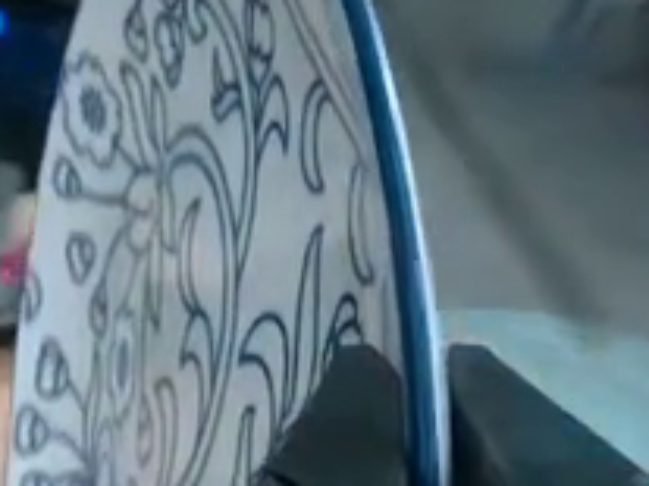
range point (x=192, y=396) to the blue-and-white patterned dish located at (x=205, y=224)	1.2 in
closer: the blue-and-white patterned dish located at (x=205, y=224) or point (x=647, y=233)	the blue-and-white patterned dish located at (x=205, y=224)
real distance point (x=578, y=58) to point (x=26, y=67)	148.3 in
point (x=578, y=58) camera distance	162.1 in
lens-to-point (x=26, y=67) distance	24.2 in
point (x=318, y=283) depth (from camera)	5.5 in
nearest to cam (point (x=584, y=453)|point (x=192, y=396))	point (x=584, y=453)
